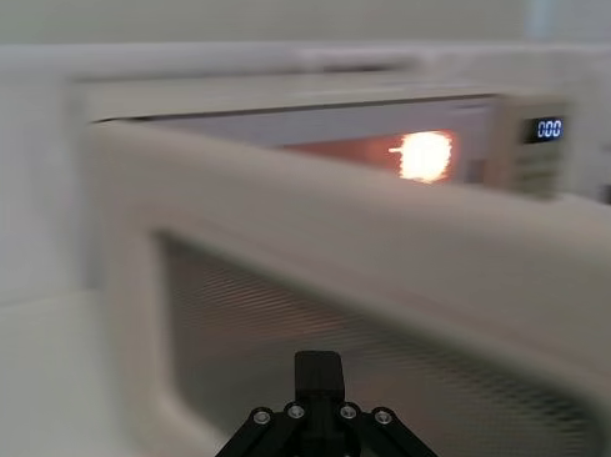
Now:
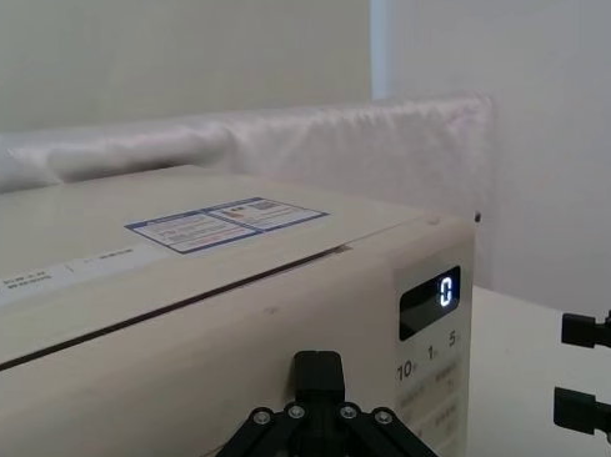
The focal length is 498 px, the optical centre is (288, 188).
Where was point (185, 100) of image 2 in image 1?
[381, 31]
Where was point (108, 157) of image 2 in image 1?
[345, 60]
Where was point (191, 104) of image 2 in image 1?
[385, 34]
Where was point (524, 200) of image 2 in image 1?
out of view
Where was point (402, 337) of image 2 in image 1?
[525, 143]
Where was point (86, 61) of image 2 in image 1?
out of view
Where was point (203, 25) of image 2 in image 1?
out of view
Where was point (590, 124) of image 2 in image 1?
out of view
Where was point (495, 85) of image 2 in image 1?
out of view
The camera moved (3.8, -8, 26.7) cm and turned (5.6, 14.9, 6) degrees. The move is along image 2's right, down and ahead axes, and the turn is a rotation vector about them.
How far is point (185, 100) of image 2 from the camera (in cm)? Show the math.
Match in image 1: (381, 31)
Lens distortion: small
Corrected for the turn = (381, 31) rotated by (-5.6, -14.9, -6) degrees = (236, 83)
Parallax in x = 236 − 185 = 51 px
Pixels from centre = 236 − 288 = -52 px
Depth = (focal length × move right − pixels from centre × move ahead) ÷ parallax = (498 × 3.8 − (-52) × 26.7) ÷ 51 = (1892.4 − (-1388.4)) ÷ 51 = 3280.8 ÷ 51 = 64.3 cm
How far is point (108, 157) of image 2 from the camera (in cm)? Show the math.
Match in image 1: (345, 60)
Lens distortion: small
Corrected for the turn = (345, 60) rotated by (-5.6, -14.9, -6) degrees = (204, 112)
Parallax in x = 204 − 108 = 96 px
Pixels from centre = 204 − 288 = -84 px
Depth = (focal length × move right − pixels from centre × move ahead) ÷ parallax = (498 × 3.8 − (-84) × 26.7) ÷ 96 = (1892.4 − (-2242.8)) ÷ 96 = 4135.2 ÷ 96 = 43.1 cm
